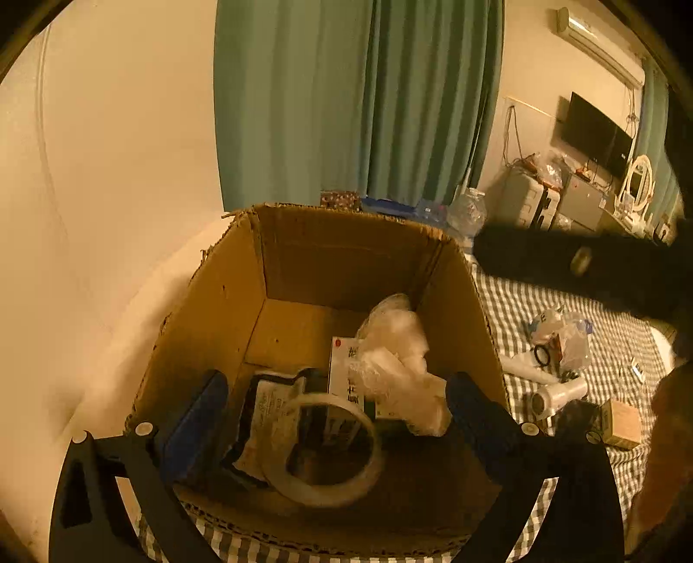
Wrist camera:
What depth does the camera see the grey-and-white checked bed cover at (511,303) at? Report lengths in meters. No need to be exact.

0.38 meters

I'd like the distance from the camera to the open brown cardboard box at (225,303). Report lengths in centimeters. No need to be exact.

21 centimeters

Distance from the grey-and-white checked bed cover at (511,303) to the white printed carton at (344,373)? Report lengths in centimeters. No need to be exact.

35 centimeters

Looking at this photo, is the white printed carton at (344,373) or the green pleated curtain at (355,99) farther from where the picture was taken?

The green pleated curtain

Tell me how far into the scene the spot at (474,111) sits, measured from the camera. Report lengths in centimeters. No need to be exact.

127 centimeters

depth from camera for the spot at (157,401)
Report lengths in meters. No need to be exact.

0.12 meters

